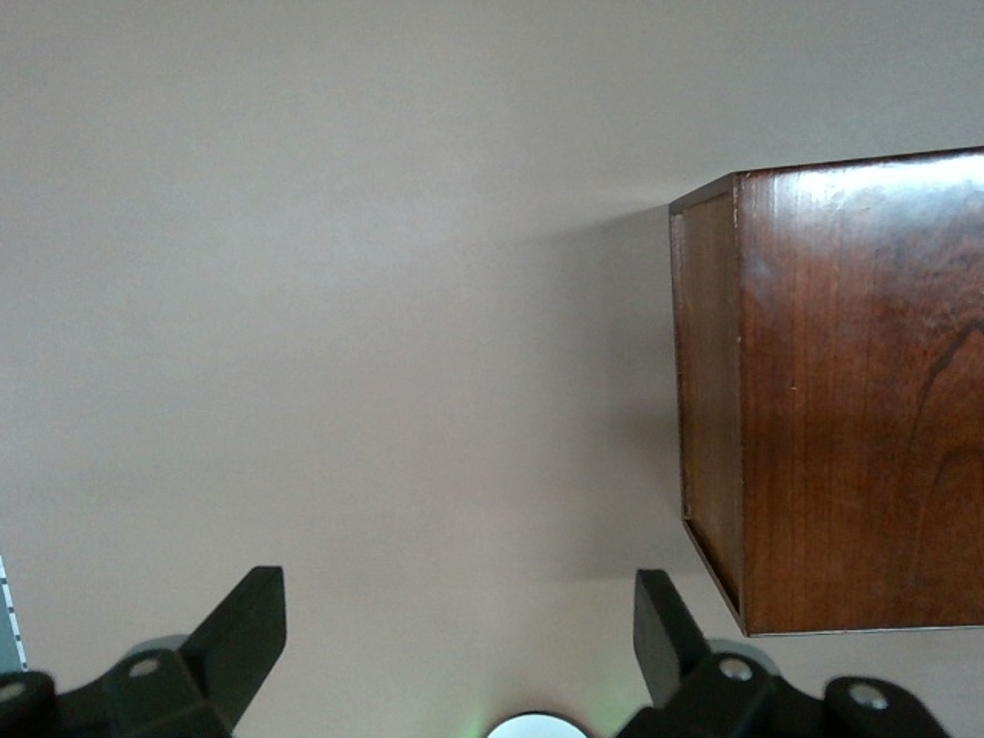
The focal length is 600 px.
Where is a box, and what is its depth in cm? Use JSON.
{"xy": [827, 280], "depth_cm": 40.3}
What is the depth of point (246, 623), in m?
0.131
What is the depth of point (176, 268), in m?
0.648
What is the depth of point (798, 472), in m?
0.427
